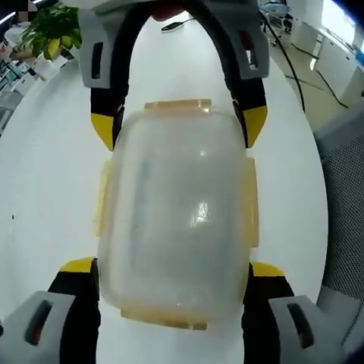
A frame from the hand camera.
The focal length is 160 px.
Hey, which is nearer the camera, the container seen at (x=174, y=208) or the spot at pixel (x=150, y=51)? the container seen at (x=174, y=208)
Which is farther away in this picture, the spot at pixel (x=201, y=79) or the spot at pixel (x=271, y=216)? the spot at pixel (x=201, y=79)
Which is at less depth: the spot at pixel (x=284, y=267) or the spot at pixel (x=106, y=130)? the spot at pixel (x=106, y=130)
By what amount is the spot at pixel (x=61, y=145) deeper than the spot at pixel (x=302, y=161)? 2.5 inches
How far apart are the container seen at (x=174, y=208) and the spot at pixel (x=302, y=161) in real space, point to point? 7.4 inches
The spot at pixel (x=284, y=267) to the spot at pixel (x=106, y=130), how far? 8.9 inches
